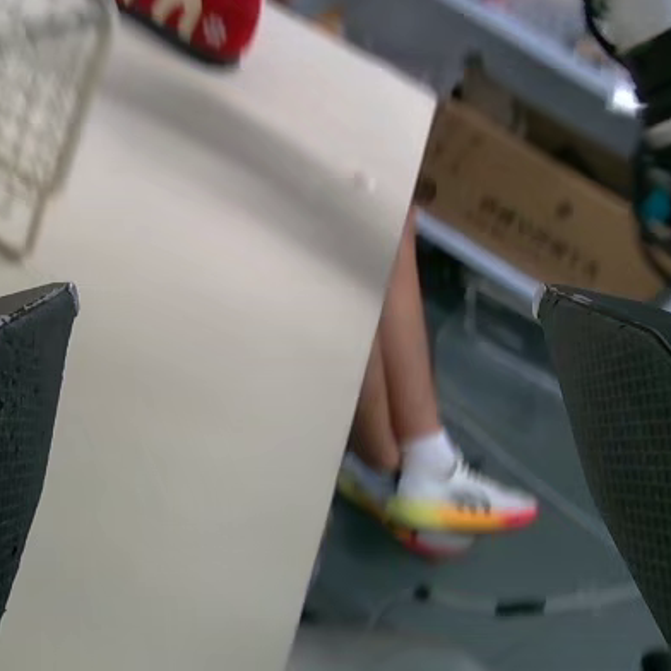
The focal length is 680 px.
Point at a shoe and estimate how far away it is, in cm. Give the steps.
Location: (463, 504)
Edges: (462, 461), (462, 533)
Span in the image = 533 - 461 = 72 px
Actual span ~ 10.8 cm
Depth = focal length * actual span / span in the image = 680 * 10.8 / 72 = 102.0 cm
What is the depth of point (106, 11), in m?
0.221
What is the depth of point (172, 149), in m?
0.394
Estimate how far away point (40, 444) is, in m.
0.084
